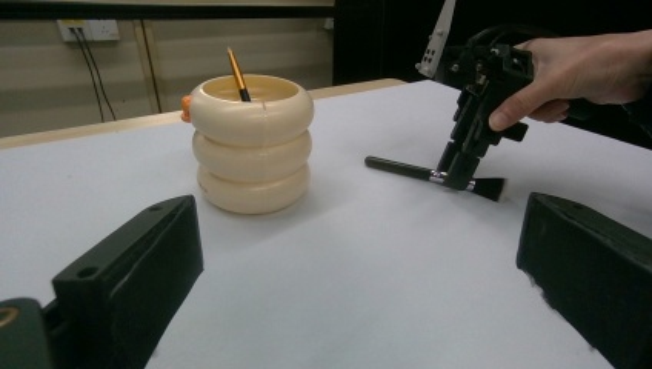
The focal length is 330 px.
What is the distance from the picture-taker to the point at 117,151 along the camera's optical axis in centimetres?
36.9

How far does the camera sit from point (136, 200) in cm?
29.8

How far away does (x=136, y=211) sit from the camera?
0.28m

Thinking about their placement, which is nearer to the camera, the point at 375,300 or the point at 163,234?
the point at 163,234

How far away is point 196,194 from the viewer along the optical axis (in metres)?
0.31

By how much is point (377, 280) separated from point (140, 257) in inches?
7.65

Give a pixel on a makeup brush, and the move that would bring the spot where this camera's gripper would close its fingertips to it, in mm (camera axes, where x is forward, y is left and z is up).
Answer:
[408,168], offset (251, -80, 25)

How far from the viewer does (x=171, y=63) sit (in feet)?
4.64

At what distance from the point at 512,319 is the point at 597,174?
0.29m

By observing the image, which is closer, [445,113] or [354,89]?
[445,113]

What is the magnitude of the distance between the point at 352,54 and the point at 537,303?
55.50 inches

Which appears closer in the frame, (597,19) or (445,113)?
(445,113)

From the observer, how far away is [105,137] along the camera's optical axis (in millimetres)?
393

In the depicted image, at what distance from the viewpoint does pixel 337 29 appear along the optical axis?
1.40m

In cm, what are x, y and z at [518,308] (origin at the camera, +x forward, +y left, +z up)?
(22.7, -13.2, -8.5)

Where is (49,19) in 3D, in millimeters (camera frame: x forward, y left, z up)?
(837, 698, 418)

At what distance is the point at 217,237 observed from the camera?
0.27 meters

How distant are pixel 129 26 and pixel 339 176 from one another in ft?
4.31
